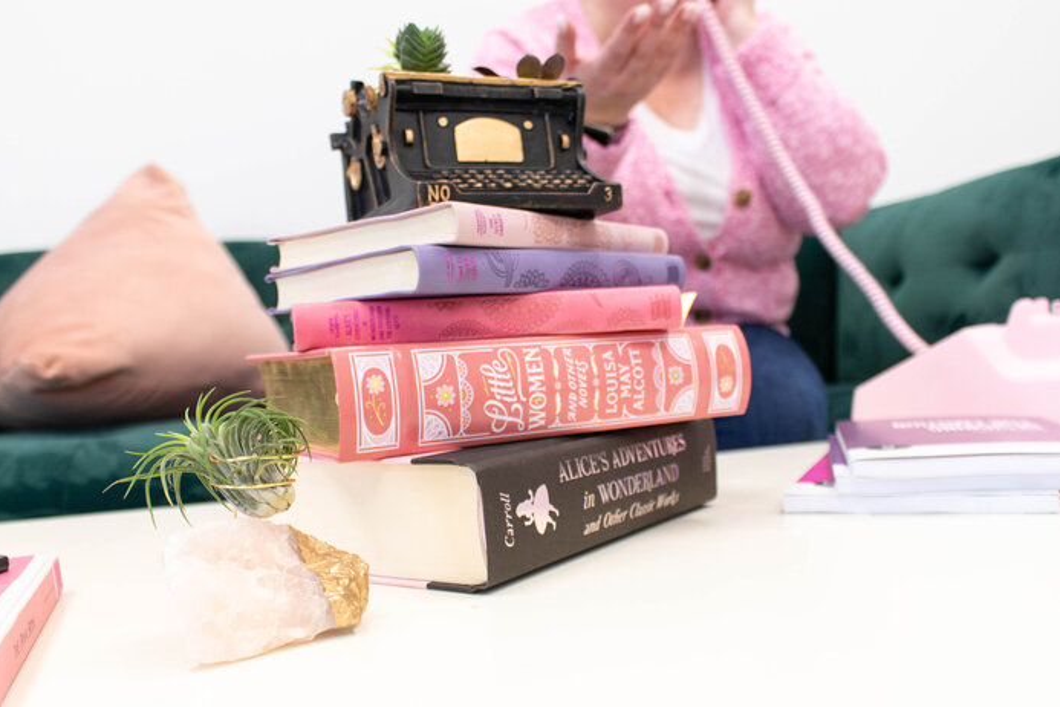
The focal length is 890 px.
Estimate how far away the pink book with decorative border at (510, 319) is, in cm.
55.2
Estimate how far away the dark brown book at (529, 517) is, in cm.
49.8
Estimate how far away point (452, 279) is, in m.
0.56
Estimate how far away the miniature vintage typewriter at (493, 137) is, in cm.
60.1
